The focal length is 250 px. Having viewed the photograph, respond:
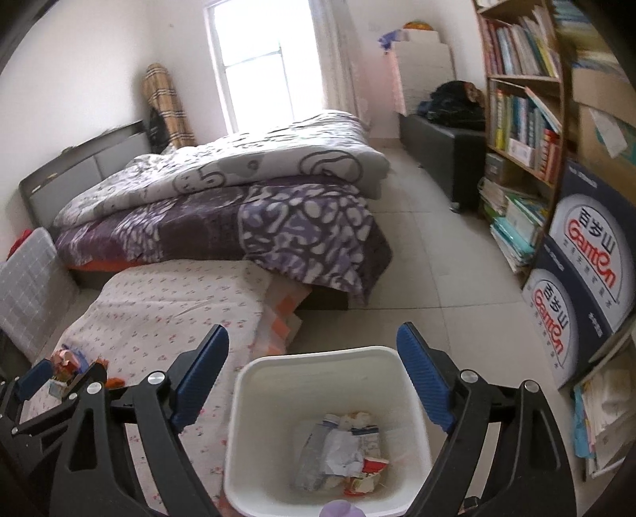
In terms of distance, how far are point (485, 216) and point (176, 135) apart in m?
2.84

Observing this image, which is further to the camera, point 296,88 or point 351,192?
point 296,88

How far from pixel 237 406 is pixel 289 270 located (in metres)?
0.30

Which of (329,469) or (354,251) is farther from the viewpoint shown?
(354,251)

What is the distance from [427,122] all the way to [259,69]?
1892 mm

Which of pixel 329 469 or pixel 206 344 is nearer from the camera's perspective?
pixel 206 344

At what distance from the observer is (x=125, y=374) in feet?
0.99

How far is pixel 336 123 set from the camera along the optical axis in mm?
1195

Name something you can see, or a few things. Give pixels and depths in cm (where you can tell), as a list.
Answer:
- trash (338, 453): 31.0 cm
- bin (254, 417): 29.3 cm
- floor (437, 287): 70.9 cm
- boxes (589, 254)

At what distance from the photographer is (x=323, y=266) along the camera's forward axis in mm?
498

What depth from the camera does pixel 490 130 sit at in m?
0.70

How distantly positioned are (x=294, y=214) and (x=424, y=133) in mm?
1227

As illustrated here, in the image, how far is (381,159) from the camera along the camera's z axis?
1.825 ft

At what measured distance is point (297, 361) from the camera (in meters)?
0.31

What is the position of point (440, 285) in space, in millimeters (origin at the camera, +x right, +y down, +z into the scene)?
(410, 70, 712)

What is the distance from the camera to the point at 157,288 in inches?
18.37

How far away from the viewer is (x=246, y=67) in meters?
1.91

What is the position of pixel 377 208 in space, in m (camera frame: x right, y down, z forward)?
(0.320, -0.271, 1.170)
